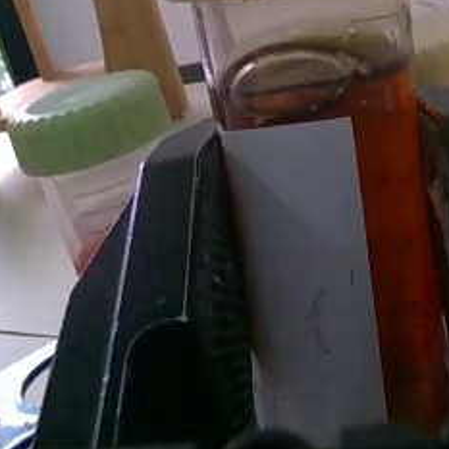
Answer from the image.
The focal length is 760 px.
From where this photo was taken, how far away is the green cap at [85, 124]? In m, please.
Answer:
0.152 metres
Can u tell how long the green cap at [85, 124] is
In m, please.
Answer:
0.033 metres
